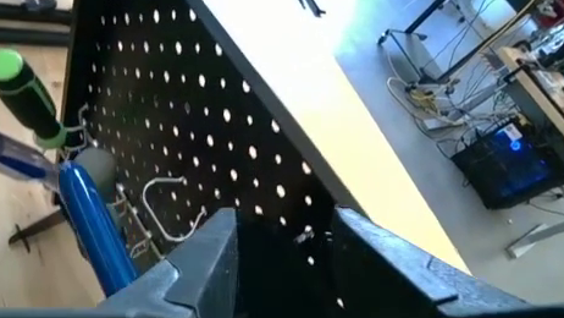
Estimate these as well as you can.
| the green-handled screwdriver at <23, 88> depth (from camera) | 239 millimetres |
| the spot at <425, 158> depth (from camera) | 2720 millimetres |
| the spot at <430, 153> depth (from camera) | 2789 millimetres |
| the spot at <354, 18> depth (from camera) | 3362 millimetres |
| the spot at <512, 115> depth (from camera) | 2751 millimetres |
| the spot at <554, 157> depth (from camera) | 2527 millimetres |
